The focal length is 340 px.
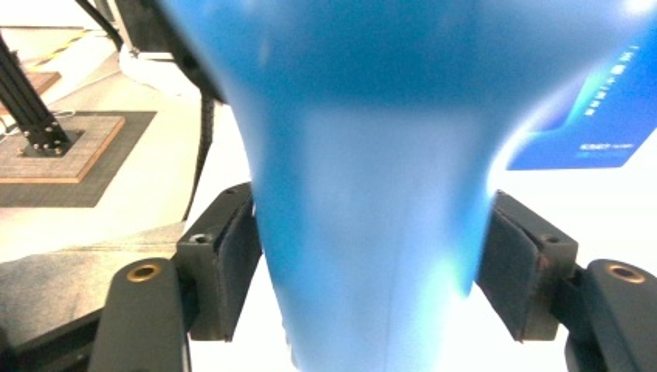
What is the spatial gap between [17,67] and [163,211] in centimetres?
80.4

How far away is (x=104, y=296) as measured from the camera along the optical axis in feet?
1.079

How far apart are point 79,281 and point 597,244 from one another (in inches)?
17.83

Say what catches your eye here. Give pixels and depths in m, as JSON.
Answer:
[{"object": "blurred blue bottle", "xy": [372, 192], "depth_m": 0.057}, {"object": "blue box", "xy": [597, 117], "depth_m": 0.267}]

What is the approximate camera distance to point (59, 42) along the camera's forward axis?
2464 millimetres

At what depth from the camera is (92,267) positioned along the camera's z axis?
343 mm

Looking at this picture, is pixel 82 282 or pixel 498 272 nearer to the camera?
pixel 498 272

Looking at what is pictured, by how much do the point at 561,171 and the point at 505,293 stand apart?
28.4 centimetres

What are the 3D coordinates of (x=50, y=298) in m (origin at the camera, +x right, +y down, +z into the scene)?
(-0.260, 0.106, 0.313)

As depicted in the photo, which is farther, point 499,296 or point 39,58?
point 39,58

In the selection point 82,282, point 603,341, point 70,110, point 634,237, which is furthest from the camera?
point 70,110

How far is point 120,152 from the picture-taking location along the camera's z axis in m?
1.568

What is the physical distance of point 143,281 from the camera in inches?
2.44

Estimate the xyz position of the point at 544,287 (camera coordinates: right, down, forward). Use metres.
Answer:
(0.043, 0.020, 0.066)

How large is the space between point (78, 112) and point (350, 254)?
2223 mm

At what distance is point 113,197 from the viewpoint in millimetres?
1356

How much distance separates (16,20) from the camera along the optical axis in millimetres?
2572

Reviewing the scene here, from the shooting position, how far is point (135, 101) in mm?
1900
